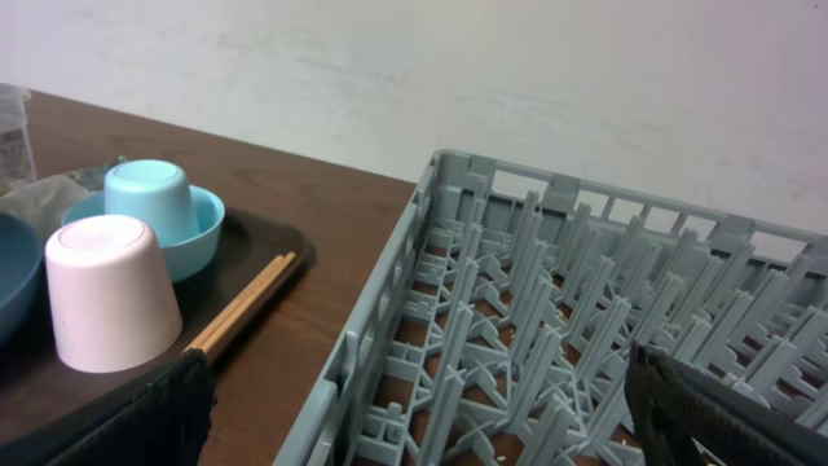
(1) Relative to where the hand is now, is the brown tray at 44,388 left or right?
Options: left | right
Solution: left
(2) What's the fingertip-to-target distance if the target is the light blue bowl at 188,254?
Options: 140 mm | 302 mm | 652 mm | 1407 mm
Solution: 302 mm
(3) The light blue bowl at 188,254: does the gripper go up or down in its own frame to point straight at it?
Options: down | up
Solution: down
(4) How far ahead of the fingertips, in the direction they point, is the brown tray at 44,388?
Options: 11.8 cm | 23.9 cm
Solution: 11.8 cm
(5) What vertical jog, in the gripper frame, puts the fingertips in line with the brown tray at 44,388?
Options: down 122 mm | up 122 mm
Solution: down 122 mm
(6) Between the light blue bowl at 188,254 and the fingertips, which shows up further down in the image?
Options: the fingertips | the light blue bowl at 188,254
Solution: the fingertips
